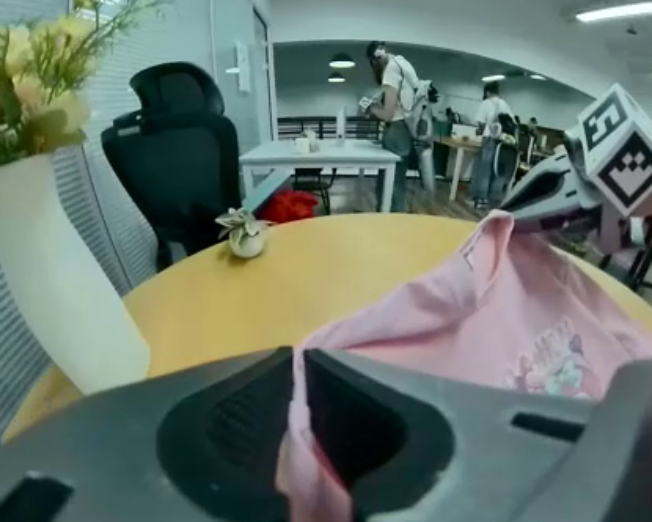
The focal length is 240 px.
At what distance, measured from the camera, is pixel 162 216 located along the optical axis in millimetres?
643

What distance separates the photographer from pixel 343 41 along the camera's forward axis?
2509 mm

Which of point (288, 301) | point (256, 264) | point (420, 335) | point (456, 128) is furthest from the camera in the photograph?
point (456, 128)

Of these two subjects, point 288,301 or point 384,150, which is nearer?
point 288,301

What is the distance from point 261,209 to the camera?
806mm

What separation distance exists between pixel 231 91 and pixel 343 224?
5.793ft

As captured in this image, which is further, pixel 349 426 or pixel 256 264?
pixel 256 264

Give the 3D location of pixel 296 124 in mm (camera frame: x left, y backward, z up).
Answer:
(444, -3350, 2156)

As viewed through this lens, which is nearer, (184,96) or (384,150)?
(184,96)

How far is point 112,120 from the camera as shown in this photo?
0.52 metres

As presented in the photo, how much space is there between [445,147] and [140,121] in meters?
3.96

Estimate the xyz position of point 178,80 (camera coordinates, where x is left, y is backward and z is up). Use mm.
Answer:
(367, -423, 450)

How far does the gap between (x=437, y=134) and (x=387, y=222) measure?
3711 millimetres

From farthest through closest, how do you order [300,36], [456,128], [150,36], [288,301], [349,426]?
[456,128]
[300,36]
[150,36]
[288,301]
[349,426]

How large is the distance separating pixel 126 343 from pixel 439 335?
0.31 m

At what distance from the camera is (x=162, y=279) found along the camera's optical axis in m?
0.35

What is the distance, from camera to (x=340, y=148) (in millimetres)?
1524

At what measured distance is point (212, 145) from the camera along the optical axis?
0.45 meters

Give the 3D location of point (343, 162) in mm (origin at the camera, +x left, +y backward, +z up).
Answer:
(-110, -1324, 579)

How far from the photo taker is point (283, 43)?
248.9 centimetres

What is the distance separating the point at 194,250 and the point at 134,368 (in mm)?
526

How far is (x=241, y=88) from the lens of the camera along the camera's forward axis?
1.66 m

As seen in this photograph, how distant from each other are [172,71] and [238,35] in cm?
183.6
